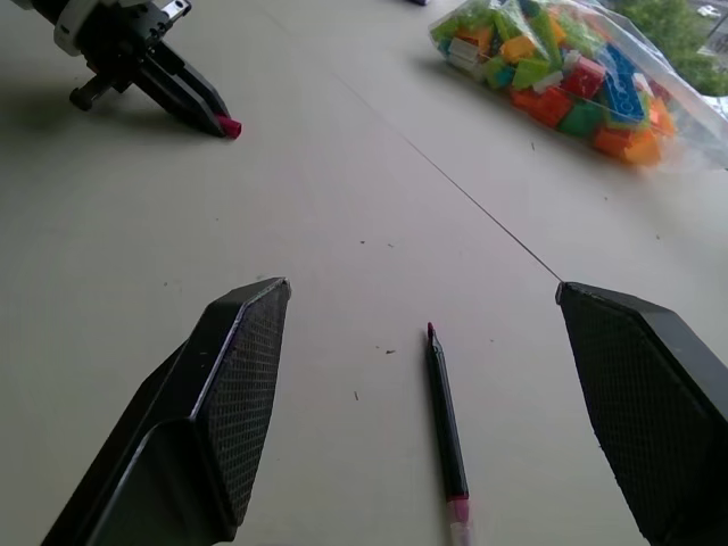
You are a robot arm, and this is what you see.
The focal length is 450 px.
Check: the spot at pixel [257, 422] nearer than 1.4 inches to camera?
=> nope
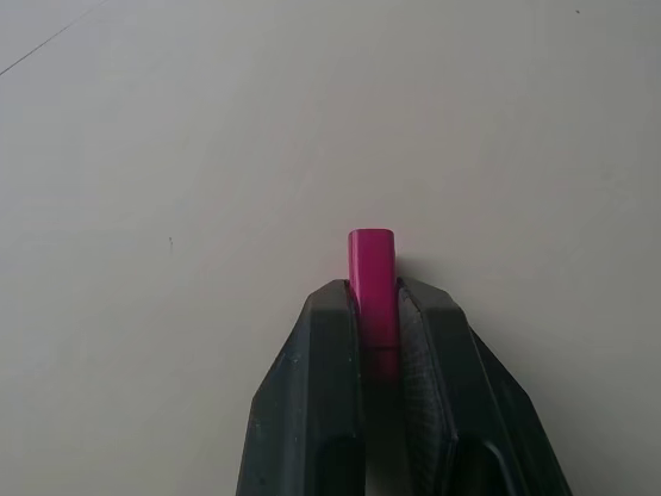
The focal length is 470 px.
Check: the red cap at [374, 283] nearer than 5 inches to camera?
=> yep
